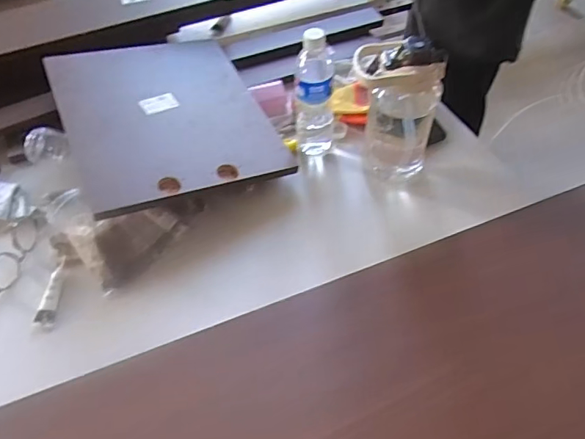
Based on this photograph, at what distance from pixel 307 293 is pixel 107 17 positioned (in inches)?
29.64

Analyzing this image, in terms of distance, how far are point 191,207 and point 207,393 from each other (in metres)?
0.30

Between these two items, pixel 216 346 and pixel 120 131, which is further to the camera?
pixel 120 131

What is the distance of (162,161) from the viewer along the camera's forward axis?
0.81 metres

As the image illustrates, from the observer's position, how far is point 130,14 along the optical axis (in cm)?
108.7

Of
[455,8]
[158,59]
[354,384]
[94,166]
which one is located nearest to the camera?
[354,384]

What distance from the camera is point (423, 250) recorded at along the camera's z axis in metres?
0.75

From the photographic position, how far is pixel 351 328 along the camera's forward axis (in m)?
0.71

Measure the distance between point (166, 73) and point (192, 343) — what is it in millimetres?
544

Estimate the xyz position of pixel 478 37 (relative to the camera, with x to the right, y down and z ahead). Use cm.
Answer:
(43.1, -42.2, 117.1)

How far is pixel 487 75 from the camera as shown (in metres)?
1.25

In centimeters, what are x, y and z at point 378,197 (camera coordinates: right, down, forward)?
(14.6, -3.8, 85.5)

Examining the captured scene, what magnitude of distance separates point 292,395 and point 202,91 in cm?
57.6

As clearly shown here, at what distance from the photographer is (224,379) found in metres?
0.69

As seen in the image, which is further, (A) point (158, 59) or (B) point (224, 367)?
(A) point (158, 59)

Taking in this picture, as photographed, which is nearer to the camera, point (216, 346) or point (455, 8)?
point (216, 346)

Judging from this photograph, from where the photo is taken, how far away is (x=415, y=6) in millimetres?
1271

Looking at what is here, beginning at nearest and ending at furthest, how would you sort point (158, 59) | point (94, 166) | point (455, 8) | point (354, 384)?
1. point (354, 384)
2. point (94, 166)
3. point (158, 59)
4. point (455, 8)

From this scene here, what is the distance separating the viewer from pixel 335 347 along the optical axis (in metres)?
0.71

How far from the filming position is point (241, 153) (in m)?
0.84

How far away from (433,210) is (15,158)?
0.75 meters

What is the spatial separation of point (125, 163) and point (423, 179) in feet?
1.64

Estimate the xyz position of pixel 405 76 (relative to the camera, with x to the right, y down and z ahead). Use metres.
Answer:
(0.162, -0.204, 0.721)
